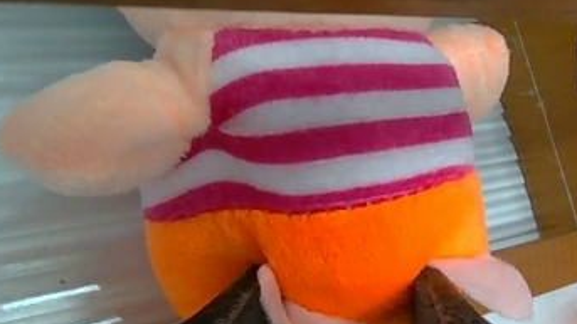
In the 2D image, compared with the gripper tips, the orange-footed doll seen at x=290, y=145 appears higher.
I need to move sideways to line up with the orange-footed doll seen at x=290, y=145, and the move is 0.9 centimeters to the left.
